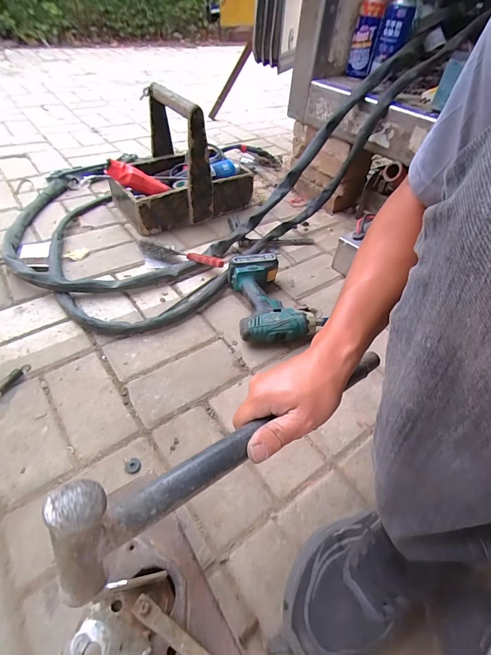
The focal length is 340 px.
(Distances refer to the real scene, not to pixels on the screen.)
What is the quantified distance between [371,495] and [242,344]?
32.1cm

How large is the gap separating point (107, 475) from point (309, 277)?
57.4cm

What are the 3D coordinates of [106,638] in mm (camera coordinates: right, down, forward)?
(-96, 215, 233)

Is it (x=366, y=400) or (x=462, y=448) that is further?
(x=366, y=400)

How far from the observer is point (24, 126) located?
50.80 inches

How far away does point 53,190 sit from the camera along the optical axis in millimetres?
949

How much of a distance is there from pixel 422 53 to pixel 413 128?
0.343m

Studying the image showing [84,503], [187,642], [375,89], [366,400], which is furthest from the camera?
[375,89]

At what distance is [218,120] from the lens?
60.08 inches

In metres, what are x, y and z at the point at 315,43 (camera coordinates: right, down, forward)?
(0.189, -0.768, 0.913)

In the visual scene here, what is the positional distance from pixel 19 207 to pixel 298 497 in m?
0.989

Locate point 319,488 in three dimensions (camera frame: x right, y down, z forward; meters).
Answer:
(0.104, 0.226, 0.473)

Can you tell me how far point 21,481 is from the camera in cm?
45.1

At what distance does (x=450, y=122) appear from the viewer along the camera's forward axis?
258 mm

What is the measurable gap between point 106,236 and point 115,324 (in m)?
0.337

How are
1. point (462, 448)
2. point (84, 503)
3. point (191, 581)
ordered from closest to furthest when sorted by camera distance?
1. point (84, 503)
2. point (462, 448)
3. point (191, 581)

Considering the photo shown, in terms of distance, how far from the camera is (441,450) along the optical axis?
0.702ft

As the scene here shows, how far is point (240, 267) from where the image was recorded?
2.298 ft

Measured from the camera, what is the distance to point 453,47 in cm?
80.7

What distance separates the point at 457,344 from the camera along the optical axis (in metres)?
0.163

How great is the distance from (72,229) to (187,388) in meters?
0.560

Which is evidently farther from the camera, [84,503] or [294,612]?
[294,612]

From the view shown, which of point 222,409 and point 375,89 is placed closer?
point 222,409
